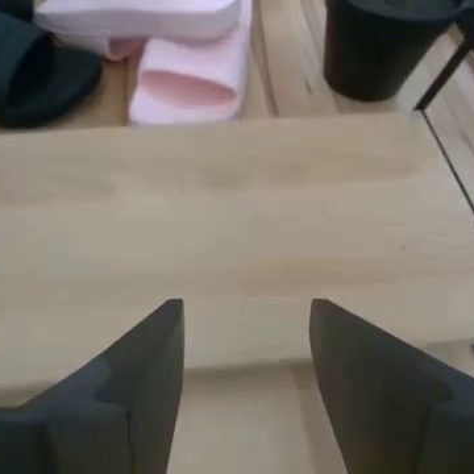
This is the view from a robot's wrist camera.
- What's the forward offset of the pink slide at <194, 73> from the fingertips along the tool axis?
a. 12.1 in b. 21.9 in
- a.
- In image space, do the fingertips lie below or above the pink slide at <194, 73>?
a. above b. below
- b.
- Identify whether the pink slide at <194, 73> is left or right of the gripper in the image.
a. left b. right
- a.
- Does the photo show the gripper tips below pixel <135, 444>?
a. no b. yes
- a.
